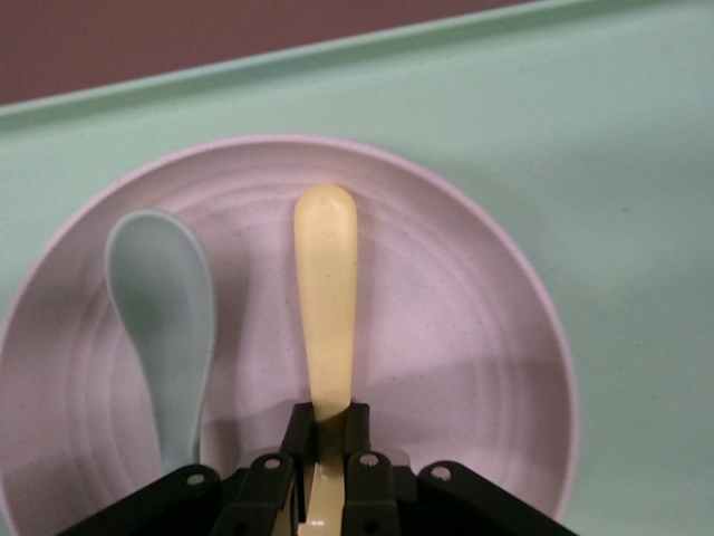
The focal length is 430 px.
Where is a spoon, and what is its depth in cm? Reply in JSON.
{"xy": [160, 279], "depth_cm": 14.9}
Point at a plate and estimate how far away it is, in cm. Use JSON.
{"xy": [464, 376], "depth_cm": 16.7}
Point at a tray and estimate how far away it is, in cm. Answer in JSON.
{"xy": [566, 112], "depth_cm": 16.3}
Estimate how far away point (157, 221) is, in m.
0.14
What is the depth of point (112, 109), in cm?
16.1
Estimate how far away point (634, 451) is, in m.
0.17
